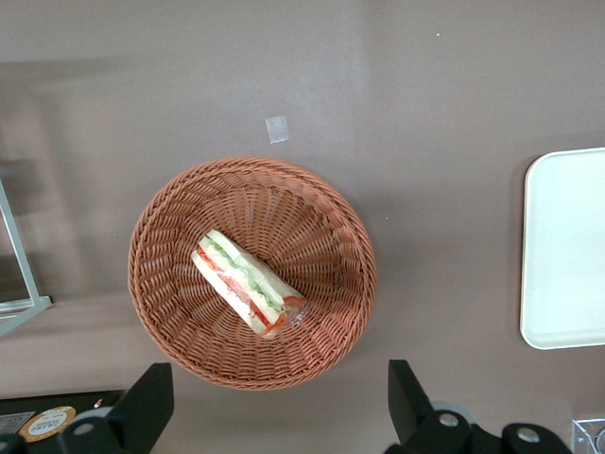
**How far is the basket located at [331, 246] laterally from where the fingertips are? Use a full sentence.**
The left-right offset of the basket located at [331, 246] with respect to the end effector is 4.7 centimetres right.

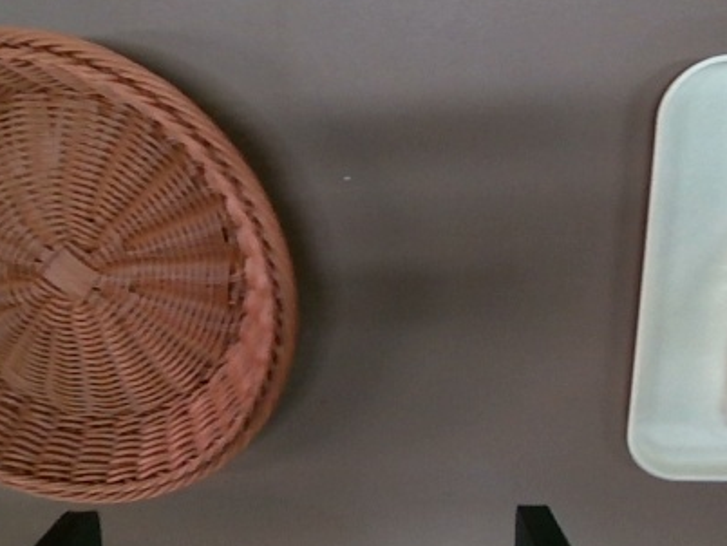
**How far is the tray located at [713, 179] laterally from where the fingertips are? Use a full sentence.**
The left-right offset of the tray located at [713, 179] with respect to the end effector is 21.4 centimetres right.

